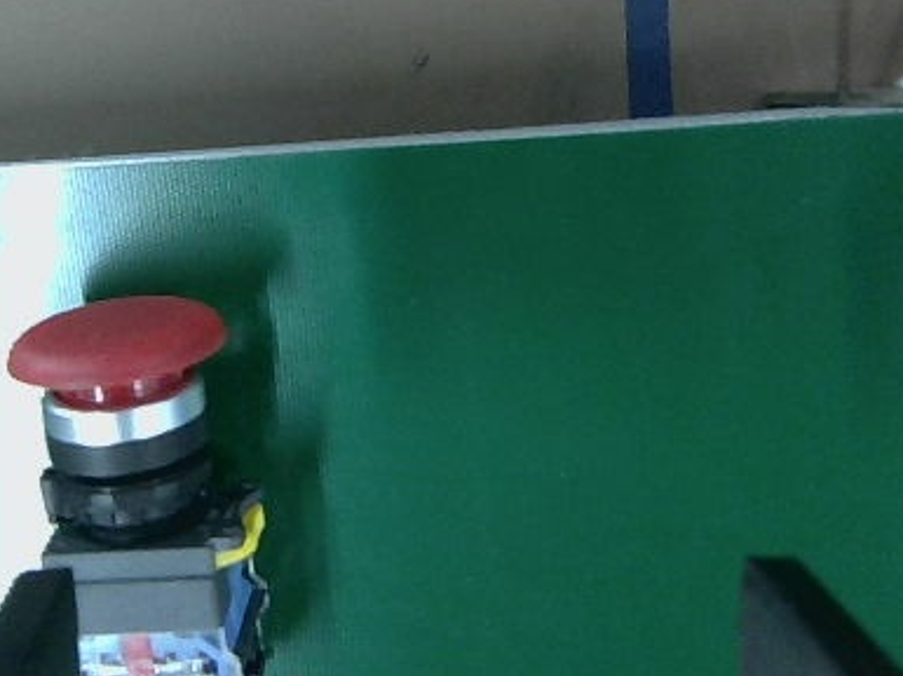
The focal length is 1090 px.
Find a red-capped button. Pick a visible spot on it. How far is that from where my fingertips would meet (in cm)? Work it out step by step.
Where the fingertips would meet: pixel (401, 588), depth: about 16.0 cm
Red-capped button: pixel (120, 353), depth: about 19.2 cm
Ahead = object depth - fingertip depth = 19.2 - 16.0 = 3.2 cm
Right of the fingertips: about -4.7 cm
Down from the fingertips: about -3.0 cm
Straight-line distance = sqrt(ahead^2 + right^2 + down^2) = sqrt(3.2^2 + (-4.7)^2 + (-3.0)^2) = 6.4 cm
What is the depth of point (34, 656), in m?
0.125
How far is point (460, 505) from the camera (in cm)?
21.1
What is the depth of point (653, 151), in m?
0.199
